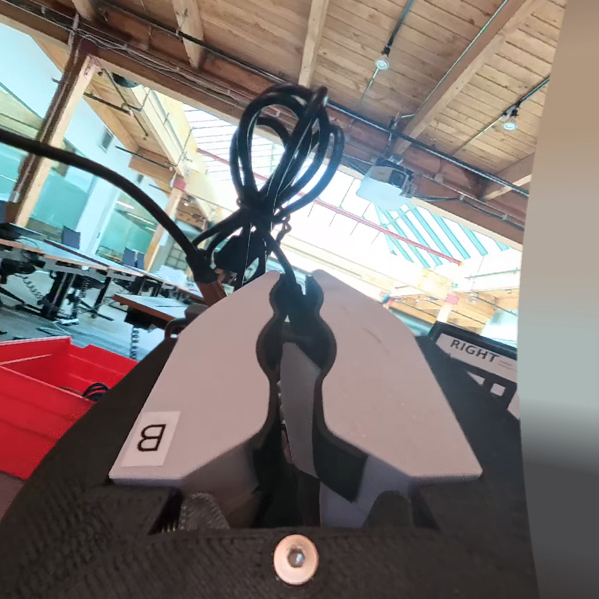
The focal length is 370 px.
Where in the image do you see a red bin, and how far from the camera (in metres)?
(10, 398), 0.365 metres

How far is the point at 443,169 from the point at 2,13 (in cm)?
529.5

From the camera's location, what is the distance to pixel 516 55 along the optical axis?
2.864 meters

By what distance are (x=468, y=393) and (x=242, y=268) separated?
0.304ft

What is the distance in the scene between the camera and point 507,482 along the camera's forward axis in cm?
6.4

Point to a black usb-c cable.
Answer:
(290, 292)

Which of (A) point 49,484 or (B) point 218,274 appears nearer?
(A) point 49,484

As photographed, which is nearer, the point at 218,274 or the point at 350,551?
the point at 350,551

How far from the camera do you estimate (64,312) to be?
4.309m

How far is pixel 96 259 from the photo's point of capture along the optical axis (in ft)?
15.162

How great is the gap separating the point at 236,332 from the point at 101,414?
0.039m

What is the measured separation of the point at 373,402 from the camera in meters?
0.081

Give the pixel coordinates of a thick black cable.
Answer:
[49, 149]

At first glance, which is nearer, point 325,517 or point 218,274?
point 325,517

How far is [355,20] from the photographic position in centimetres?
311.8

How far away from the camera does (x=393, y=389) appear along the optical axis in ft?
0.279

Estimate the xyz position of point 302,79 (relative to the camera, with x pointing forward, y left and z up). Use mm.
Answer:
(3709, -40, 2166)

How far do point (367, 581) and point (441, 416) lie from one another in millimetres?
39

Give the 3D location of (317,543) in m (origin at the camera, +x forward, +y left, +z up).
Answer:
(0.051, -0.003, -0.034)

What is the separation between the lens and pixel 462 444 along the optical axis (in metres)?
0.071
